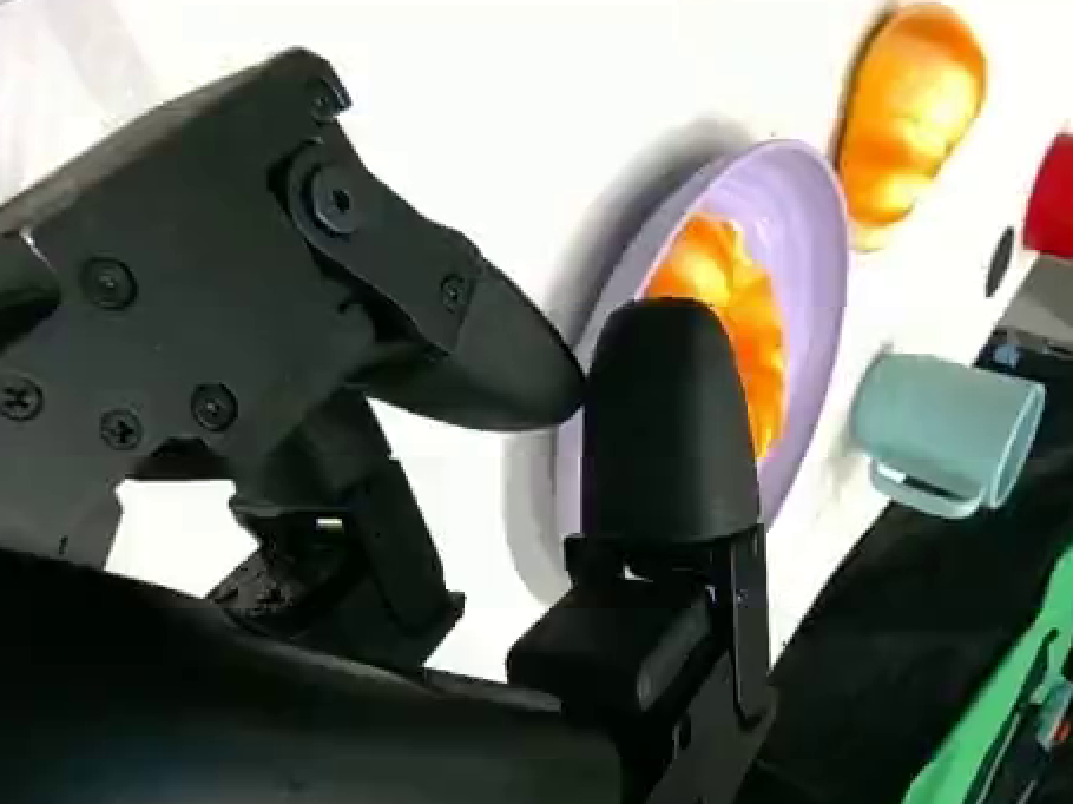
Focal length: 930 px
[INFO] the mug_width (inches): 4
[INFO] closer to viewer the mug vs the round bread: round bread
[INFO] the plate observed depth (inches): 15
